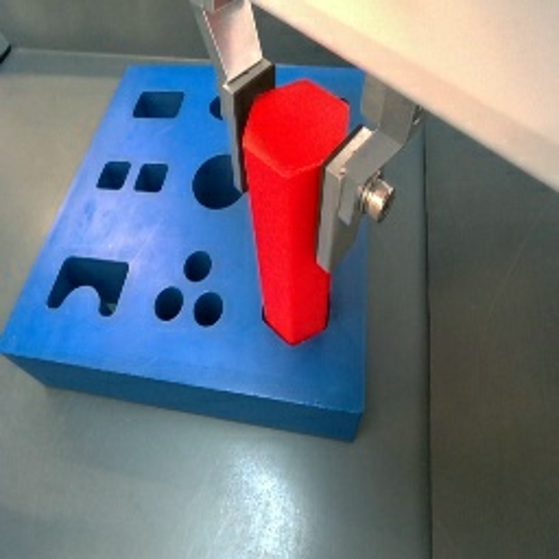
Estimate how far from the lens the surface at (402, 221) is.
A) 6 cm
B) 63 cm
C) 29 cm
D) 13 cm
C
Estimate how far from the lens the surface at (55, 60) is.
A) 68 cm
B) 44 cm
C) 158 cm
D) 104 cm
B
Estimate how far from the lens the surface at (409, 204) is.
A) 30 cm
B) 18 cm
A
